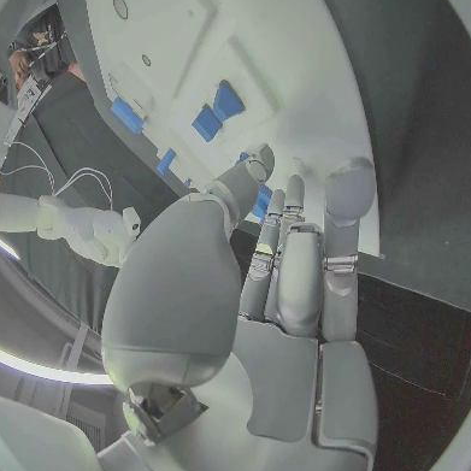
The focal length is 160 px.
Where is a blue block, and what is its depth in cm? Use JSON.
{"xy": [228, 104], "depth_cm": 10.5}
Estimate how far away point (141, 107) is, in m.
0.183
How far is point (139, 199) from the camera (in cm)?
121.4
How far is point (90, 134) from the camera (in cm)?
96.3
